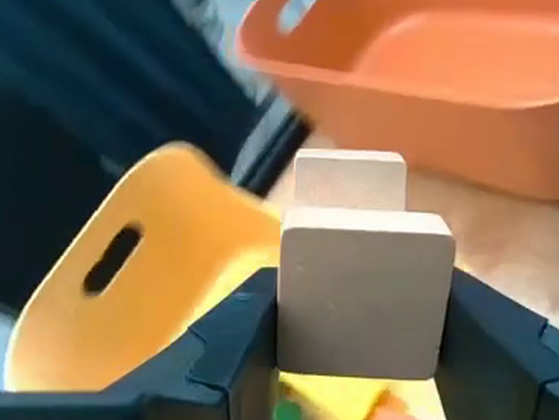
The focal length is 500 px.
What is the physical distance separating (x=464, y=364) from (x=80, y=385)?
32.2 cm

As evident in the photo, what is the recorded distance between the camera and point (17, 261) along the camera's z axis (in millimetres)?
1266

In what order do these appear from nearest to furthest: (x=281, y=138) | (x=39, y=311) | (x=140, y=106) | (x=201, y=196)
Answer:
1. (x=39, y=311)
2. (x=201, y=196)
3. (x=281, y=138)
4. (x=140, y=106)

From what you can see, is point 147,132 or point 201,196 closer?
point 201,196

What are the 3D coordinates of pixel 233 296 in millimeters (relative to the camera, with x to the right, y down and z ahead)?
(-8, 15, 89)

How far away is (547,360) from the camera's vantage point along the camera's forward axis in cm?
6.3

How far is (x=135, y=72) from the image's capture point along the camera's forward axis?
1.420m

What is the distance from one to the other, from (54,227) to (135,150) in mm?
307

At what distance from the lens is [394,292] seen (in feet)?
0.282

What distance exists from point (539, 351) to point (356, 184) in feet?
0.171

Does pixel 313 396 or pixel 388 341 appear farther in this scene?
pixel 313 396

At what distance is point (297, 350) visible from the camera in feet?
0.298

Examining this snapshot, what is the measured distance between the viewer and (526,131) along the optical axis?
0.235 m

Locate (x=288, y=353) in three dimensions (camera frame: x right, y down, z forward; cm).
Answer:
(0.2, 2.6, 9.1)

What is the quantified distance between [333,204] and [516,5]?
36.5cm

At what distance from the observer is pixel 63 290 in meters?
0.343

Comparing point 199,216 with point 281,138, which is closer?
point 199,216

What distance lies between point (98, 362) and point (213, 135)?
52.15 inches

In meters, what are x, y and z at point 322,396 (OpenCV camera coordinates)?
(0.025, 0.107, 0.284)

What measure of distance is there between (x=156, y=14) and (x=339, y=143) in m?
1.220

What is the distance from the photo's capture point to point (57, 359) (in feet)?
1.104

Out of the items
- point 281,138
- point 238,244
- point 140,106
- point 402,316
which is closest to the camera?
point 402,316

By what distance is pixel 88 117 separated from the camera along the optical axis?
1.336 metres
